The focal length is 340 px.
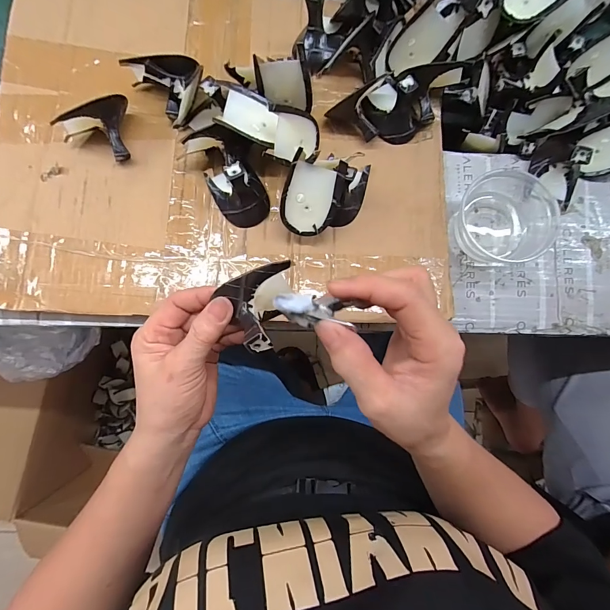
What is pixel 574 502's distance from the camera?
0.52 m

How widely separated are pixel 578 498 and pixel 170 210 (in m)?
0.69

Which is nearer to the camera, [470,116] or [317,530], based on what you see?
[317,530]

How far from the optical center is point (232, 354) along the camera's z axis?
0.49m

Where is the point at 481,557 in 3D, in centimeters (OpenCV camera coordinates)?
(11.3, 16.1, 21.6)

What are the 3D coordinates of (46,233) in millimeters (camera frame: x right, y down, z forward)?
(-251, -69, 331)

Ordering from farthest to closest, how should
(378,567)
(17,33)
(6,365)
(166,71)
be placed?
(6,365)
(17,33)
(166,71)
(378,567)

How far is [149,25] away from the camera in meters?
0.37

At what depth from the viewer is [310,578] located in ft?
0.66

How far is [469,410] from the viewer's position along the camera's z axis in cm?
93.5

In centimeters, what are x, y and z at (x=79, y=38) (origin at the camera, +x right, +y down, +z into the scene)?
(-24.3, -28.7, 36.7)

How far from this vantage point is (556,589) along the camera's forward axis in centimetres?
22.6

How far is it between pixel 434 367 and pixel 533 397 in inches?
23.16

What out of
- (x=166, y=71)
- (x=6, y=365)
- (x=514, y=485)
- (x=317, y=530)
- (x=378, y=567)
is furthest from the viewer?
(x=6, y=365)

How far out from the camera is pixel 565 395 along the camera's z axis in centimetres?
53.5

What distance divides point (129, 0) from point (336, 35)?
0.23 metres

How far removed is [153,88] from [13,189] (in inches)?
6.84

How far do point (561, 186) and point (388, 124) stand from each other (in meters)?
0.20

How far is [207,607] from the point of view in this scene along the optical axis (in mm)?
186

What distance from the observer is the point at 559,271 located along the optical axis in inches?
14.52

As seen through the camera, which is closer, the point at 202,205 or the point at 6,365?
the point at 202,205

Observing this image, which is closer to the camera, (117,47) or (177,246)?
(177,246)

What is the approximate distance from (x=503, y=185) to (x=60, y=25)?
510 millimetres
